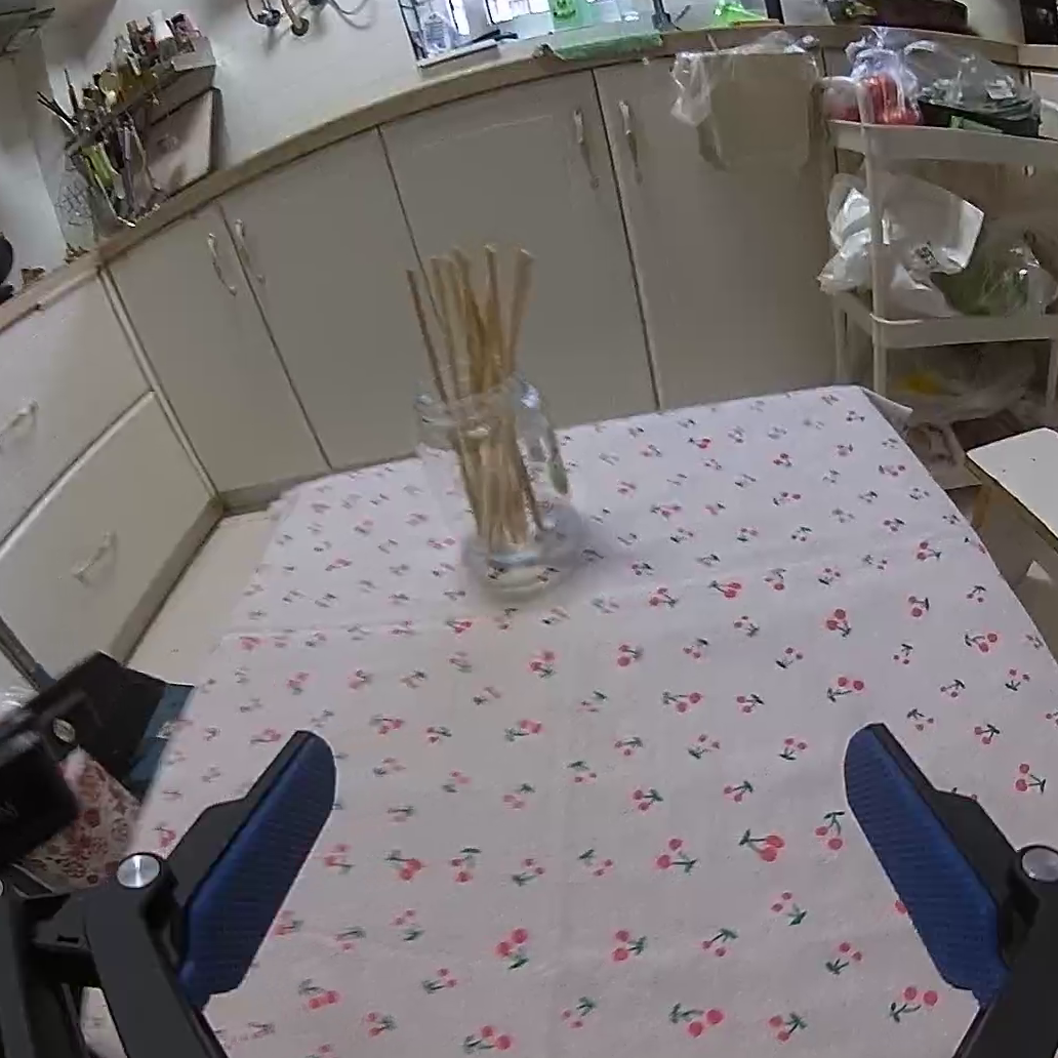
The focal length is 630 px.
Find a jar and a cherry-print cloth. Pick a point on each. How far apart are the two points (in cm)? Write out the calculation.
Jar: at (492, 460), depth ≈ 35.9 cm
Cherry-print cloth: at (595, 941), depth ≈ 22.3 cm
Difference across the image ≈ 22.1 cm
Depth difference = 35.9 - 22.3 = 13.6 cm
Total distance = √(difference across the image² + depth difference²) = √(22.1² + 13.6²) = 25.9 cm
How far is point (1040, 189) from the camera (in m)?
0.656
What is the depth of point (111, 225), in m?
1.253
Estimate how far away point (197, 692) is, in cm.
37.3
